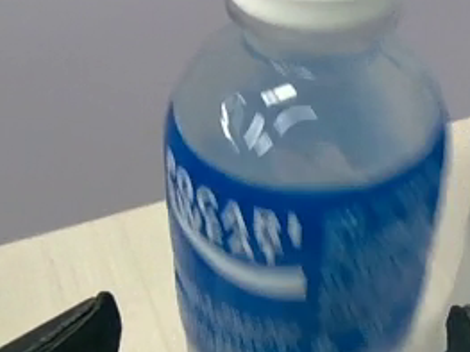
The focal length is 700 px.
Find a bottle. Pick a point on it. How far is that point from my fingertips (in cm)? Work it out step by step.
Where the fingertips would meet: pixel (280, 318), depth ≈ 14.9 cm
Bottle: pixel (304, 131), depth ≈ 13.2 cm
Ahead = object depth - fingertip depth = 13.2 - 14.9 = -1.7 cm
Right of the fingertips ≈ 0.5 cm
Down from the fingertips ≈ -3.7 cm
Straight-line distance = √(ahead² + right² + down²) = √((-1.7)² + 0.5² + (-3.7)²) = 4.1 cm
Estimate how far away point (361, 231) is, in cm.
13.9
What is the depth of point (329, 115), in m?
0.13
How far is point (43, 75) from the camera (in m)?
0.41
